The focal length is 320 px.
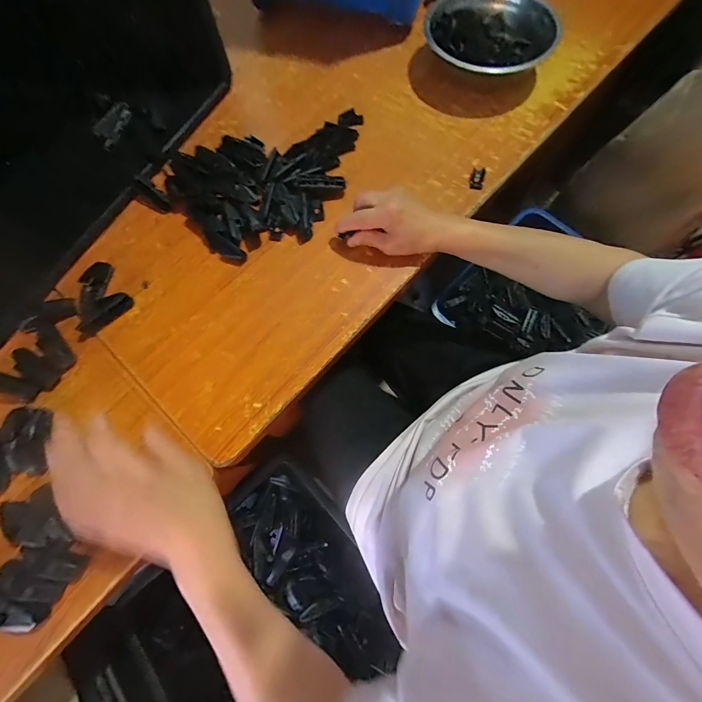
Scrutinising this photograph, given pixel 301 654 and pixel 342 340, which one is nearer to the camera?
pixel 301 654

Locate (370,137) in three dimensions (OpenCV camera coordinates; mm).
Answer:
(31, -338, 503)

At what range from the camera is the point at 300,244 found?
1.478 feet

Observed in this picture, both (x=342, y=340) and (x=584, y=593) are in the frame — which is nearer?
(x=584, y=593)

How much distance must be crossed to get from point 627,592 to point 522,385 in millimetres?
185

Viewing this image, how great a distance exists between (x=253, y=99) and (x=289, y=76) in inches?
3.27

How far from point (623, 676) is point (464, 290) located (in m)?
0.76

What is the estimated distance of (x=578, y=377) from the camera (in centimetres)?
26.4

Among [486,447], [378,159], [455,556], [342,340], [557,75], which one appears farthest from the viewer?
[557,75]

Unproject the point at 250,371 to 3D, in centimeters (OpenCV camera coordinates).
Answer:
(-12.5, 2.6, 39.4)

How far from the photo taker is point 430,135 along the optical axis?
507 mm

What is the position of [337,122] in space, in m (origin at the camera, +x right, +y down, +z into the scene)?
(-0.021, -0.364, 0.506)

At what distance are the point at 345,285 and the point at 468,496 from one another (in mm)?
288

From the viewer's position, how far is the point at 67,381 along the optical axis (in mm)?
401

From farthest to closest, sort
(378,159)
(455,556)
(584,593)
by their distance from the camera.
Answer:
1. (378,159)
2. (455,556)
3. (584,593)

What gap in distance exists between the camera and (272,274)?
1.408 ft

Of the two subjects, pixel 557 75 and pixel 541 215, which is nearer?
pixel 557 75

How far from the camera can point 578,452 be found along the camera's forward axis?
19.7 centimetres

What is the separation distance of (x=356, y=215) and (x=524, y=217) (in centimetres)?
63.4

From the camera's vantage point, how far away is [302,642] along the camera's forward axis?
294mm

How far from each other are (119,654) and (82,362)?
0.54m

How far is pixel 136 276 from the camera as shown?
1.443 feet

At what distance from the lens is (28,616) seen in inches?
12.41
